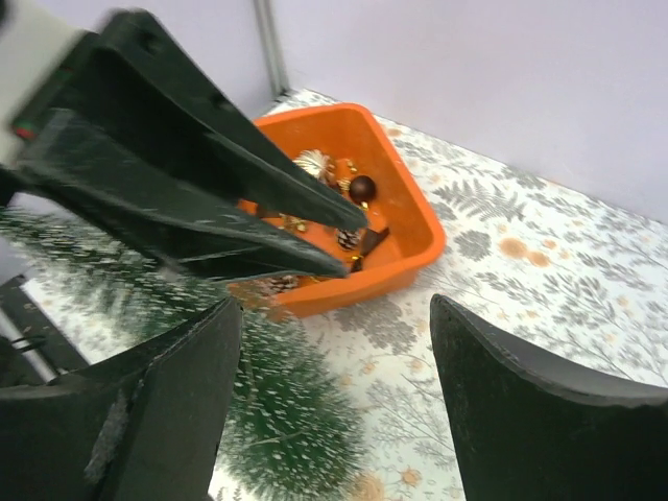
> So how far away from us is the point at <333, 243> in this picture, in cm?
roughly 65.5cm
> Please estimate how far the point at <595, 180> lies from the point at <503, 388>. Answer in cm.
roughly 72.2cm
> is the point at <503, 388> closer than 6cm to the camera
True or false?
false
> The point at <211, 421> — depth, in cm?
roughly 11.4cm
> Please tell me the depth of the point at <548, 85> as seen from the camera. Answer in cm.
roughly 61.7cm
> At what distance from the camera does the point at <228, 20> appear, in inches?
roughly 32.4in
